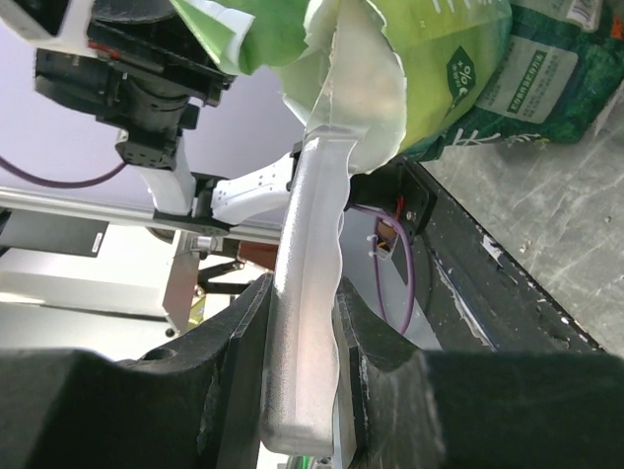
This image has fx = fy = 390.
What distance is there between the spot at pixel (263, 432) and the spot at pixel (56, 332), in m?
3.520 meters
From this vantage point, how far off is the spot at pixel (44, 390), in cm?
3.2 centimeters
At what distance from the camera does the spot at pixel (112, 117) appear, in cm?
37.1 centimeters
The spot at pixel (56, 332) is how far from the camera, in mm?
2968 millimeters
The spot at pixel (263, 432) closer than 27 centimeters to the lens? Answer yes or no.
yes
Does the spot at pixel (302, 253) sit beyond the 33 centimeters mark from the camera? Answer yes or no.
no
